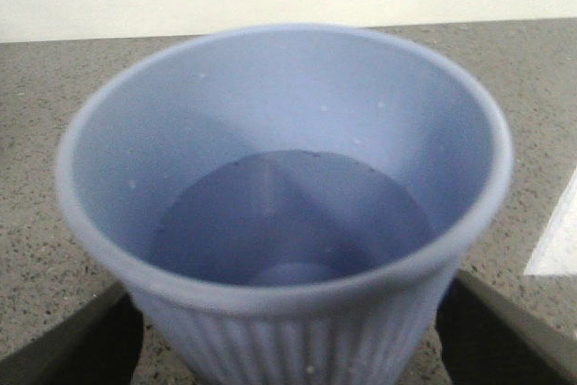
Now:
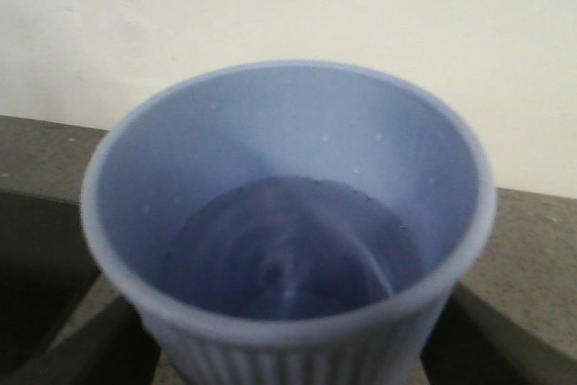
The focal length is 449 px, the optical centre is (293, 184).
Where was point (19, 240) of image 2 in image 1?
out of view
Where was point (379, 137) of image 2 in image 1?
moved
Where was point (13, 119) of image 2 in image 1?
out of view
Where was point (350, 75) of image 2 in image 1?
moved
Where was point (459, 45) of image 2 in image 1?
out of view
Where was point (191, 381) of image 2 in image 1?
on the gripper
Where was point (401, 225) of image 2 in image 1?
moved
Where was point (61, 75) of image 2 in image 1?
out of view
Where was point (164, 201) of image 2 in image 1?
moved
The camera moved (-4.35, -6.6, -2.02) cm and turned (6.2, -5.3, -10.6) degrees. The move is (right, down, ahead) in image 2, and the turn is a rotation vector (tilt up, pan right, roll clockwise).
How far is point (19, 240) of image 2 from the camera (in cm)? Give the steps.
Same point in image 1: out of view, so can't triangulate
Depth by eye ≈ 29.8 cm
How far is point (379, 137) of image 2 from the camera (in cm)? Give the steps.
Same point in image 1: it moved, so can't triangulate
Depth by eye ≈ 11.9 cm
